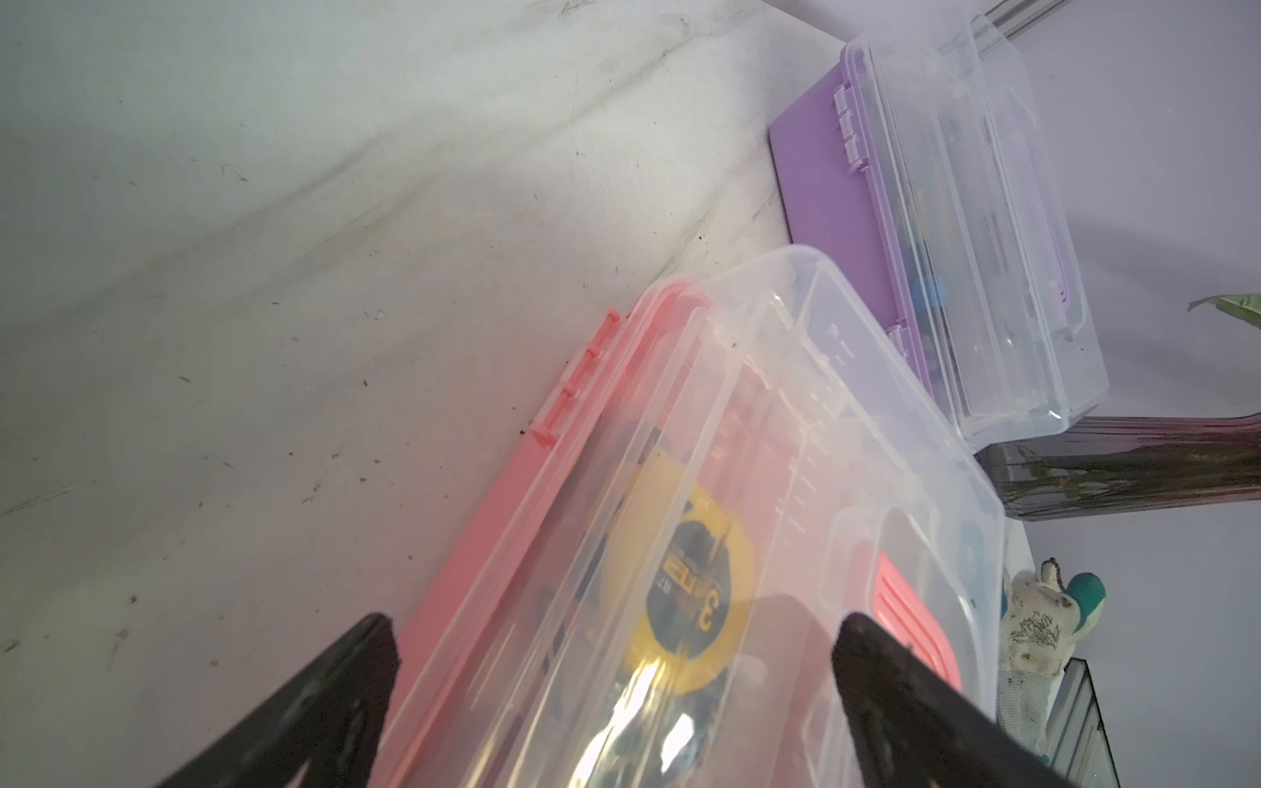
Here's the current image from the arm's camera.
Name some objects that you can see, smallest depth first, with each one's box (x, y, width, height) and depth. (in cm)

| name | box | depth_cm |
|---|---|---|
| purple plastic storage box | [770, 9, 337, 440] | 28.9 |
| white glove | [998, 559, 107, 197] | 38.8 |

